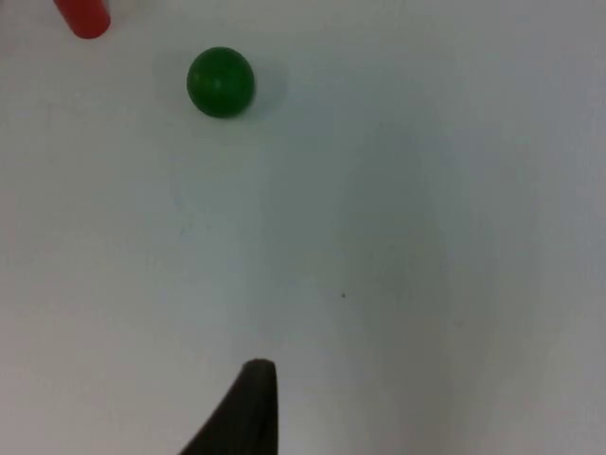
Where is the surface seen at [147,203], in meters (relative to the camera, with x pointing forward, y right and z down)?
(0.374, -0.100, -0.026)

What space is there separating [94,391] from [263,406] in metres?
0.282

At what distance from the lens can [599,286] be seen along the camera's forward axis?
1.145ft

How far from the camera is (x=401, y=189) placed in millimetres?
370

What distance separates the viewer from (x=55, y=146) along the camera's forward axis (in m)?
0.387

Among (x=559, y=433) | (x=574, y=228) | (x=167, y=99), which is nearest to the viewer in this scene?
(x=559, y=433)

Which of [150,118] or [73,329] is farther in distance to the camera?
[150,118]

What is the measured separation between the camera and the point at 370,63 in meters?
0.396

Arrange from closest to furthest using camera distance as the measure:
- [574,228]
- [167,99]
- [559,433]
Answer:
[559,433]
[574,228]
[167,99]

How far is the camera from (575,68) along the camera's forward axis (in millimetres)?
389

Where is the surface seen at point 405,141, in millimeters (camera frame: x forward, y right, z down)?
(379, 68, -67)

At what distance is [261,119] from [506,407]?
0.234 metres

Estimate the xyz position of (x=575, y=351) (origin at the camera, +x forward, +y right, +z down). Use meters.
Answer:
(0.339, 0.159, 0.062)

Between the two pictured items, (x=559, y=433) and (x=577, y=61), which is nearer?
(x=559, y=433)

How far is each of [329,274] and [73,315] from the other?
0.522 feet

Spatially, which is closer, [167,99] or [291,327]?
[291,327]

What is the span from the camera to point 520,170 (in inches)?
14.60

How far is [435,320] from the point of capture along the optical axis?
0.347m

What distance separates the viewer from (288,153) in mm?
380

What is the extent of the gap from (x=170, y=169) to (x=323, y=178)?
0.100 meters

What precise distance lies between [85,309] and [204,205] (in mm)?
97

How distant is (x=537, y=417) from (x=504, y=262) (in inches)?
3.59

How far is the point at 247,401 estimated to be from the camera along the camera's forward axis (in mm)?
95
